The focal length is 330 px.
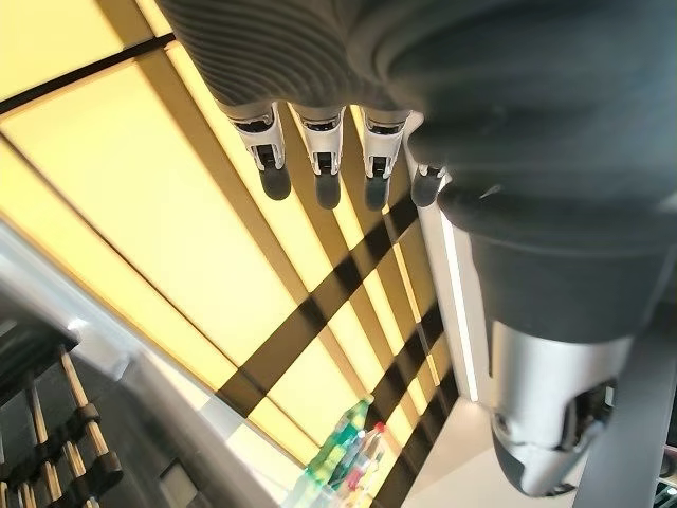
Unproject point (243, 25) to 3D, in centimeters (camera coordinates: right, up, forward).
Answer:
(-2.1, 5.1, 6.9)

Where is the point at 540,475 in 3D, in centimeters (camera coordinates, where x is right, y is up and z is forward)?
(5.3, -5.5, 9.1)

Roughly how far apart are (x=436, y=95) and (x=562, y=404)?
0.07 metres

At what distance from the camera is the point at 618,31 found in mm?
41

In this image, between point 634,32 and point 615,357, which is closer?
point 634,32

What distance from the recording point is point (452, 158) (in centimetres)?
6.0

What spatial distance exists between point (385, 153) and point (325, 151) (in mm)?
29

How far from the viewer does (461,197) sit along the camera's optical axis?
6.5 centimetres

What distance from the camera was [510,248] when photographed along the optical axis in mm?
62

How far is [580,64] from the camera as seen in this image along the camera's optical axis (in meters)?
0.04

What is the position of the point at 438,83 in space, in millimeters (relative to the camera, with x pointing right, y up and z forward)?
(15, 31, 54)

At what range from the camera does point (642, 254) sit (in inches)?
2.14

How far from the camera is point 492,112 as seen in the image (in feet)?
0.17

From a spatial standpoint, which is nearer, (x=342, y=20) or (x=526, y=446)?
(x=342, y=20)

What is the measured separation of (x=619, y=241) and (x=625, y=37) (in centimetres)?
2.9

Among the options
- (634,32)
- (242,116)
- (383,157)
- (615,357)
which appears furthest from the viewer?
(383,157)

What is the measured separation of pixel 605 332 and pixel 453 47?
5.8cm

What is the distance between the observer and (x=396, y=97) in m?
0.07

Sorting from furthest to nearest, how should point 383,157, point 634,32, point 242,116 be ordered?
point 383,157, point 242,116, point 634,32

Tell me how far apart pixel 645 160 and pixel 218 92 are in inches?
3.64

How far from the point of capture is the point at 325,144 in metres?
0.15

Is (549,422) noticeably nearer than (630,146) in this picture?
No
